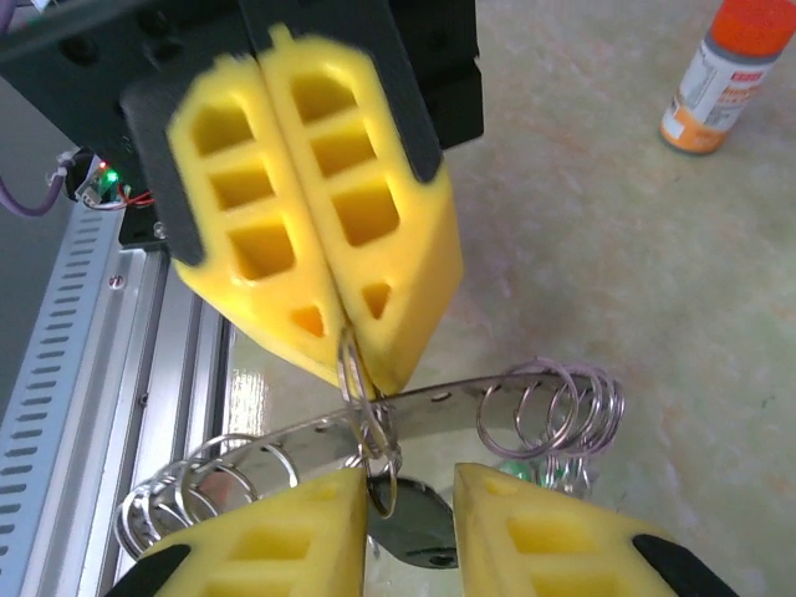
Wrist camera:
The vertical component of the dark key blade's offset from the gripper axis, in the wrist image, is three centimetres down.
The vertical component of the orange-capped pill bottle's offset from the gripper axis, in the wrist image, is seven centimetres up.
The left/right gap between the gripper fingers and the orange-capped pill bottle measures twenty-four centimetres right.
